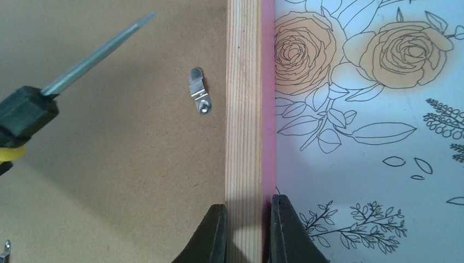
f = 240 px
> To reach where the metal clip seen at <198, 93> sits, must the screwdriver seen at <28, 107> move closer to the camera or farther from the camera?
farther
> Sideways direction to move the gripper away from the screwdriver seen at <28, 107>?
right
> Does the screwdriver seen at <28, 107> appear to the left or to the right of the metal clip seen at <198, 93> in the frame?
left
